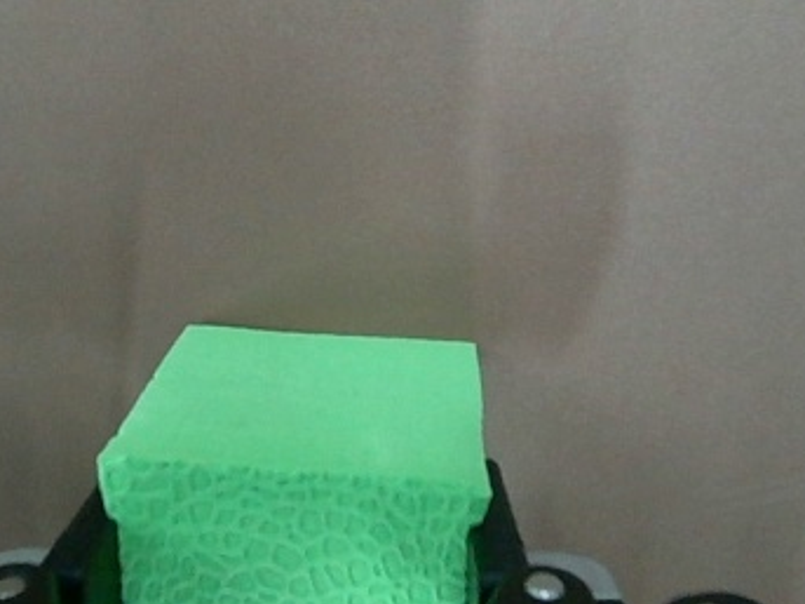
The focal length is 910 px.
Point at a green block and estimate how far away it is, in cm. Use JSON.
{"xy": [296, 478], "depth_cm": 13.0}
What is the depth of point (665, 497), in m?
0.19
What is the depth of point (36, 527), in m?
0.20
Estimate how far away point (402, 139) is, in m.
0.18
